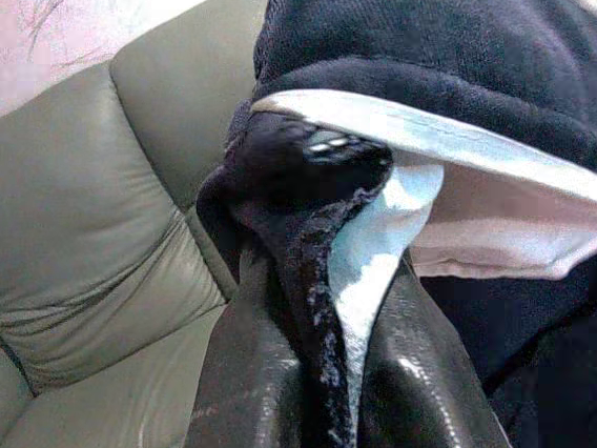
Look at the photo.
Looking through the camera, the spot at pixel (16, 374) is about 939 millimetres away.
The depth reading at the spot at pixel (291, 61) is 80 millimetres.
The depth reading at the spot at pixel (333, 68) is 72 millimetres.
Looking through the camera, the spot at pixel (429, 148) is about 72 millimetres away.
